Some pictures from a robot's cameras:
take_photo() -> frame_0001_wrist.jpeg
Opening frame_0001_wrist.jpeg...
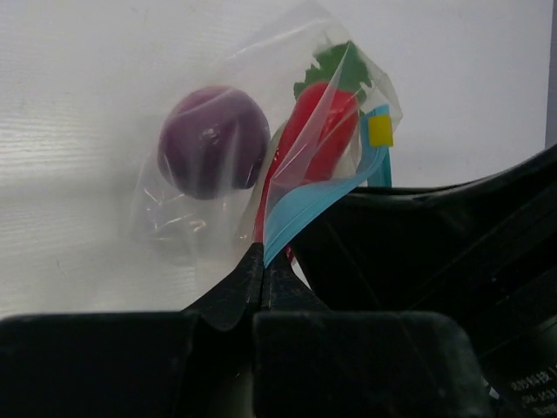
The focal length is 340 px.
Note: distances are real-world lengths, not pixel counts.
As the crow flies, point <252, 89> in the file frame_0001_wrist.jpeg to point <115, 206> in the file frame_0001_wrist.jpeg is fifteen centimetres.
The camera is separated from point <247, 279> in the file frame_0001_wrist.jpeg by ten centimetres.
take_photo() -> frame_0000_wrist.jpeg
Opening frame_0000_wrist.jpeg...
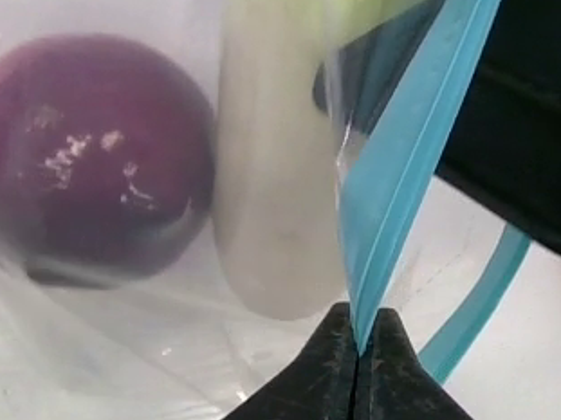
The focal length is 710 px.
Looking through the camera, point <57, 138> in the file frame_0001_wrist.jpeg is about twenty-four centimetres away.
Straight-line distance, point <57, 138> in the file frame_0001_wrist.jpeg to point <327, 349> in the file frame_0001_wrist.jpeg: twenty-eight centimetres.
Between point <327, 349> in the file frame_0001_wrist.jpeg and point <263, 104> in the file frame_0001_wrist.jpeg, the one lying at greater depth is point <263, 104> in the file frame_0001_wrist.jpeg.
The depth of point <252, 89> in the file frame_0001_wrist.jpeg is thirty-one centimetres.
